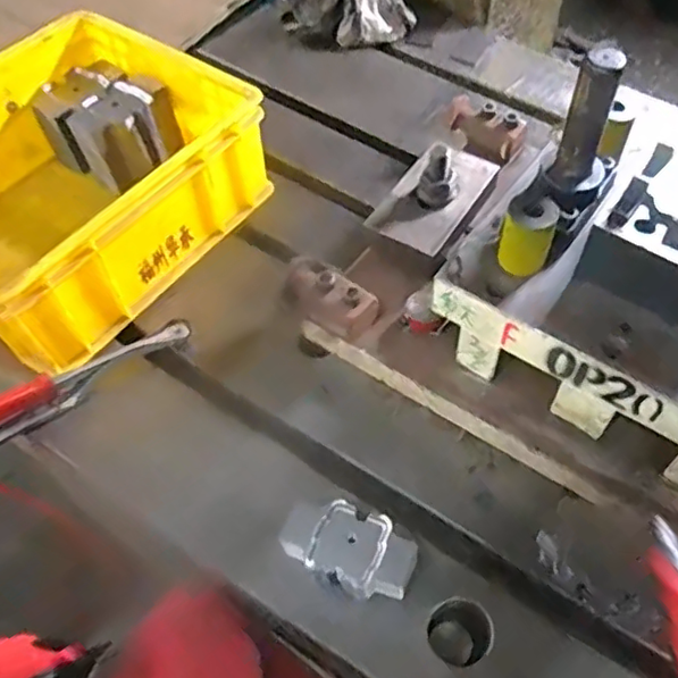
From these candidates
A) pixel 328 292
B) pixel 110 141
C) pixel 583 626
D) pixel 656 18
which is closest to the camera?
pixel 583 626

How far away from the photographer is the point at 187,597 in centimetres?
53.1

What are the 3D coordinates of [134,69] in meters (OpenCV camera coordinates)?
(-0.226, -0.303, 0.818)

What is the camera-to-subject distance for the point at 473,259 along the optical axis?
567 millimetres

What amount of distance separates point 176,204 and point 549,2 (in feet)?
2.743

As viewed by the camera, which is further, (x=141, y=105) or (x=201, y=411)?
(x=141, y=105)

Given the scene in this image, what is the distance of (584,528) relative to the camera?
0.521 meters

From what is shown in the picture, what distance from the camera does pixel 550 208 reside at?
1.689 ft

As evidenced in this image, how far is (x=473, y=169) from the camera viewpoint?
0.729 metres

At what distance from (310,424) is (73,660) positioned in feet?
0.934

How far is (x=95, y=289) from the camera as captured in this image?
2.309 ft

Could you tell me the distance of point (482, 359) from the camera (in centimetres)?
58.8

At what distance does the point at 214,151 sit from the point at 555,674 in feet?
1.911

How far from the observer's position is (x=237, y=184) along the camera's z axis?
78.1 cm

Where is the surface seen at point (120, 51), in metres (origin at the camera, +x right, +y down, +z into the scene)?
(-0.237, -0.317, 0.806)

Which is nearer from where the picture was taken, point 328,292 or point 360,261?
point 328,292

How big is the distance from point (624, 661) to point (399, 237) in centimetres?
42.6

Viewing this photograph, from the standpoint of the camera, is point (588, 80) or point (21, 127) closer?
point (588, 80)

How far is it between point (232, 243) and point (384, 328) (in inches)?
8.16

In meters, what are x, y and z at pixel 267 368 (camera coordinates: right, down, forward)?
(-0.069, 0.032, 0.681)

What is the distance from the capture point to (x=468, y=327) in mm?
570

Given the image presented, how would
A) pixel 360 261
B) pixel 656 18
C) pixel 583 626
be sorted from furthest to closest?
1. pixel 656 18
2. pixel 360 261
3. pixel 583 626

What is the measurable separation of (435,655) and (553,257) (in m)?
0.345
